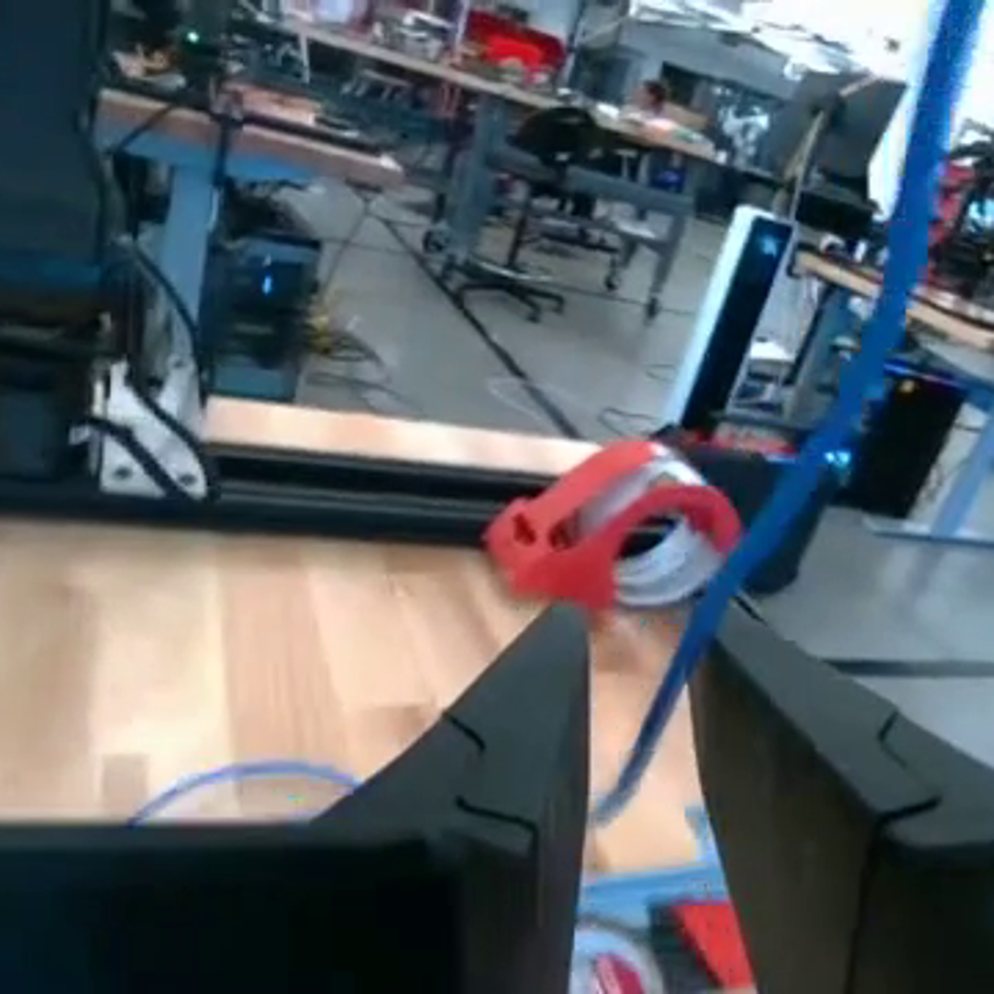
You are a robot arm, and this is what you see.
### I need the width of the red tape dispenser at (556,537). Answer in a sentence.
Side to side, the width of the red tape dispenser at (556,537) is about 118 mm.

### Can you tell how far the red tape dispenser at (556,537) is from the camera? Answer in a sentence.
The estimated depth of the red tape dispenser at (556,537) from the camera is 497 mm.

